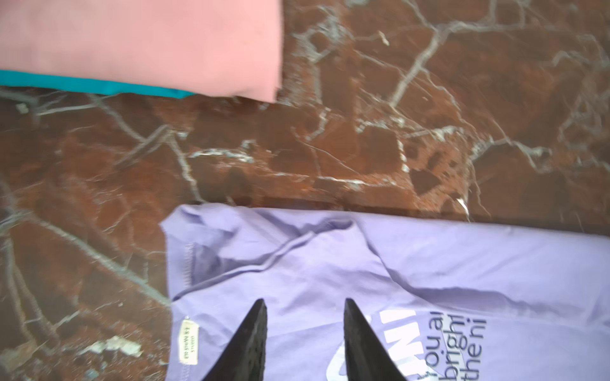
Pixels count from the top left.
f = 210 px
> how far is the lavender t-shirt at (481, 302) in front of gripper along the direction its pointing
a: 0.072 m b: 0.035 m
a
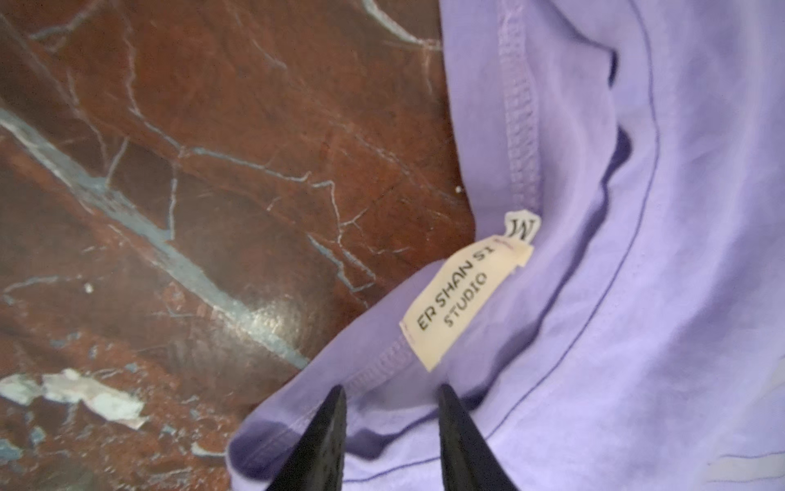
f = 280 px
> how far is the lavender shirt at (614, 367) in front of gripper along the direction its pointing
0.006 m
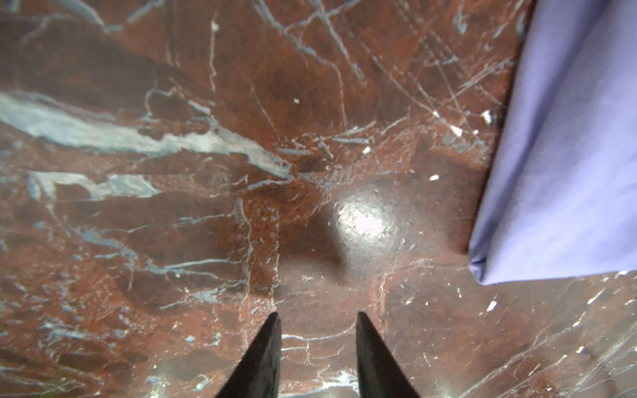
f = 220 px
> how far is the lavender cloth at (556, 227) in front of gripper along the direction its pointing
0.016 m
